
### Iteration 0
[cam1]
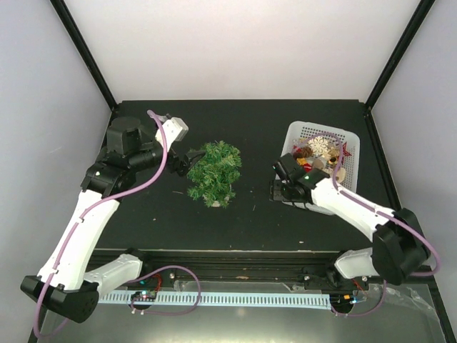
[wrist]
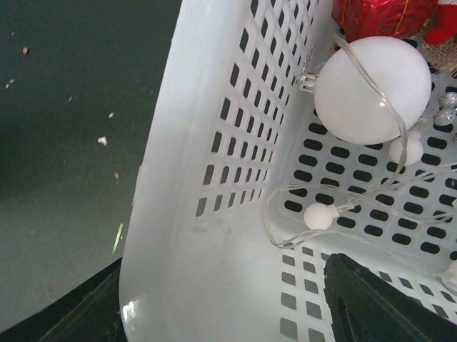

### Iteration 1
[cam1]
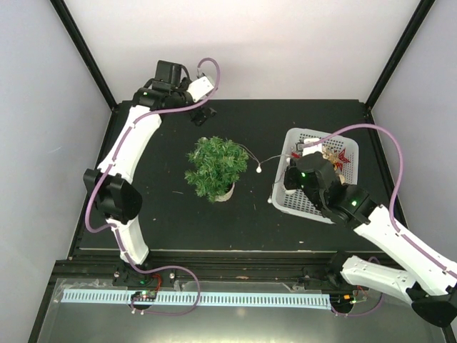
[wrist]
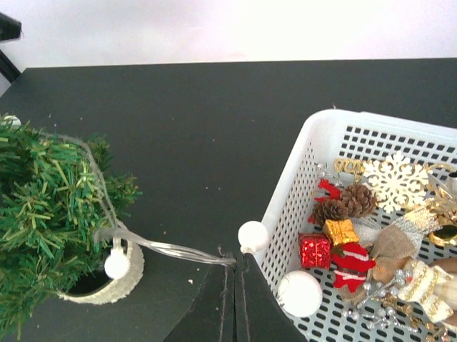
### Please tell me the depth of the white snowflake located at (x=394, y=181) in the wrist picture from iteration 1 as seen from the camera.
I'd estimate 14.3 inches.

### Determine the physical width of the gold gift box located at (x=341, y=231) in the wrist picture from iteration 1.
Somewhere near 1.3 inches.

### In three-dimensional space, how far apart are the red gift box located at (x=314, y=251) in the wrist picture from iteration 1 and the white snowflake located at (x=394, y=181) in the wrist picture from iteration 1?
~5.8 inches

